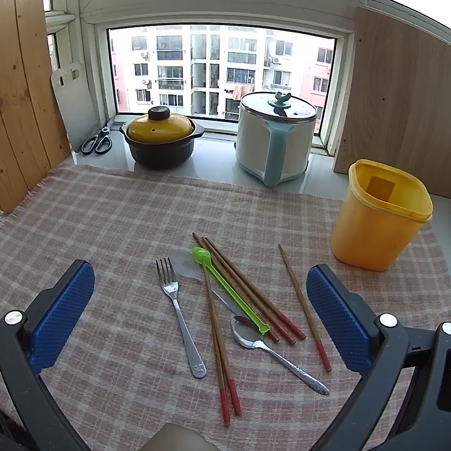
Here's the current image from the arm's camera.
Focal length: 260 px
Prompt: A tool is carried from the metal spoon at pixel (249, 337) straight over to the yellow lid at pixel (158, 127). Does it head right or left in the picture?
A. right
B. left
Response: B.

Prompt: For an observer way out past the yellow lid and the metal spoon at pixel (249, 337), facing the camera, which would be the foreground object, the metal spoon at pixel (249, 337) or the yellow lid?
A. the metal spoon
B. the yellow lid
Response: B.

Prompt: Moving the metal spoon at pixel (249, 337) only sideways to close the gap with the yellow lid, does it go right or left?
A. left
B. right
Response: A.

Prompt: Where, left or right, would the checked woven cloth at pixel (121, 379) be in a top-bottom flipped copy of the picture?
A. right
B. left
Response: B.

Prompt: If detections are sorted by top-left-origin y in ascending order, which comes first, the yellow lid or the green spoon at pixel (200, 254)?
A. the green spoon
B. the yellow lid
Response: B.

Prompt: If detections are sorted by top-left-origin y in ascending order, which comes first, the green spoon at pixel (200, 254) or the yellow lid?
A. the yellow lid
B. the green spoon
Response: A.

